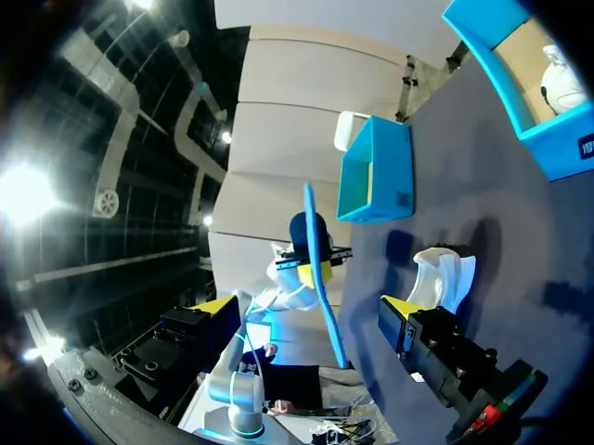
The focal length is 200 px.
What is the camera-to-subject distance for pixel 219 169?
5376 millimetres

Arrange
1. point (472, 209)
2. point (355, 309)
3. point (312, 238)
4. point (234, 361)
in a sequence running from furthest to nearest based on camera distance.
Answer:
point (355, 309) → point (234, 361) → point (472, 209) → point (312, 238)

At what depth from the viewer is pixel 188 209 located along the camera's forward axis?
4.901 metres

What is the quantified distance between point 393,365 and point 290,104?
2230mm

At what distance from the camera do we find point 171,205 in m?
4.161

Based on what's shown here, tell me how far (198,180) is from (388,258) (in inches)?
226.05

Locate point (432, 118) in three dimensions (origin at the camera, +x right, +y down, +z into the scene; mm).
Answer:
(341, -307, 403)

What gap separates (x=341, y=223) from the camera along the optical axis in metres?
1.920

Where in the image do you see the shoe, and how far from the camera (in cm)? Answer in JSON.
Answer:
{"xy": [445, 274], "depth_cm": 26.2}

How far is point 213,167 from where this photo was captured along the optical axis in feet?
17.023

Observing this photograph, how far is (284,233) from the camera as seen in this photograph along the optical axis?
5.934 ft

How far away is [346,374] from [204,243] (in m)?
5.901

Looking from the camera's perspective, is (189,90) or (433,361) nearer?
(433,361)

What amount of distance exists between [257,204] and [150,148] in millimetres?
3345

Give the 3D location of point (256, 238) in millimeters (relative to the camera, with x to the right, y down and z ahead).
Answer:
(-490, 98, 1753)

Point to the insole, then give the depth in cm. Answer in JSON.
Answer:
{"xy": [314, 243], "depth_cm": 22.1}

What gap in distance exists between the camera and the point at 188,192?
470.7 centimetres

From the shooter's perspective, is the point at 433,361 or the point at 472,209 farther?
the point at 472,209

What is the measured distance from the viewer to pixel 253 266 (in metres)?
1.893
